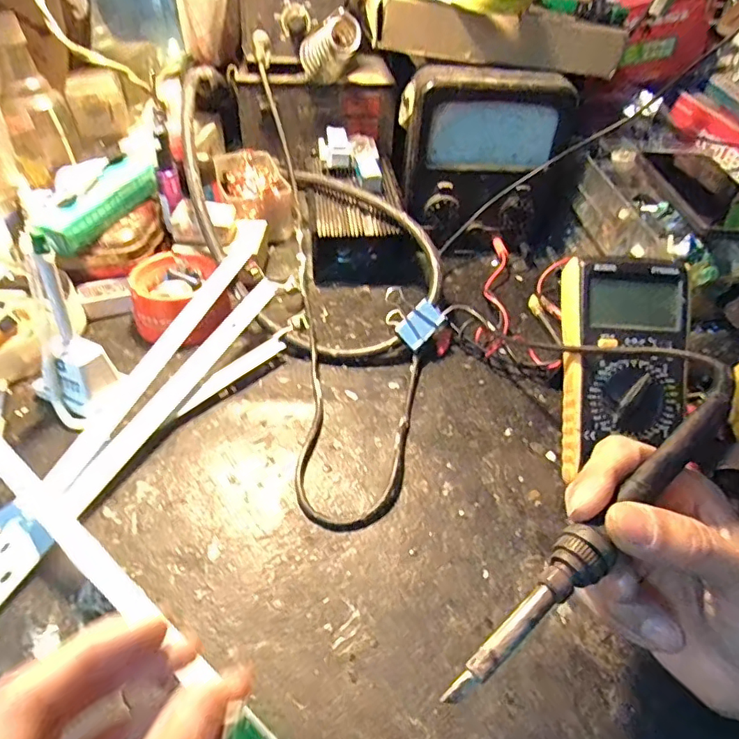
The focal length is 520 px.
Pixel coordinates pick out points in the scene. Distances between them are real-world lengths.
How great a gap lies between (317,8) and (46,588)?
622mm

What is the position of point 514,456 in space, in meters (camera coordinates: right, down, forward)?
(0.111, 0.067, 0.401)

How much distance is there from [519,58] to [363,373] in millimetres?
363

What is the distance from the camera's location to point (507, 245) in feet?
1.941

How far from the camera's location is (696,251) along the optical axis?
442 mm

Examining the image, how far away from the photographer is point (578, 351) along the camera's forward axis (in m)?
0.370

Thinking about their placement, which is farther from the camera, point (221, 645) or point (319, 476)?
point (319, 476)

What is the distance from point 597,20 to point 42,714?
67.2 centimetres

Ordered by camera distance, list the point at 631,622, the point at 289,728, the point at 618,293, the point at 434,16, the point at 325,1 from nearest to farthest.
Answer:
1. the point at 631,622
2. the point at 289,728
3. the point at 618,293
4. the point at 434,16
5. the point at 325,1

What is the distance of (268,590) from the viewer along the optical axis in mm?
315

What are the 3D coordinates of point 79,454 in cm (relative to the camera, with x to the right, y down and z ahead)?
(-19.6, 5.7, 35.5)

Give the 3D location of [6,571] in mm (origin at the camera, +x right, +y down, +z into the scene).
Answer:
(-209, 116, 302)

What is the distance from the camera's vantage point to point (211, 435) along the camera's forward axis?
0.399 meters

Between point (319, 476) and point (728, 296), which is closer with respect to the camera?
point (319, 476)

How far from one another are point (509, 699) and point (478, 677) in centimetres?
12.2

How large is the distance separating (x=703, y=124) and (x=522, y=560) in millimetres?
588

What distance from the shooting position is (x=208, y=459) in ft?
1.253

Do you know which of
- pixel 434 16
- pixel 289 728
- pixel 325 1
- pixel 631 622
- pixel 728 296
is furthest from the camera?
pixel 325 1

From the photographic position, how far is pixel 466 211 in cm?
57.0

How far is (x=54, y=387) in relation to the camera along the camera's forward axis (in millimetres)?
394

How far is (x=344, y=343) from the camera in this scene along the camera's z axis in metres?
0.490

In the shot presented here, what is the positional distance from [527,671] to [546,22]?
0.565 meters

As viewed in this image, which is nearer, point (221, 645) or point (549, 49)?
point (221, 645)
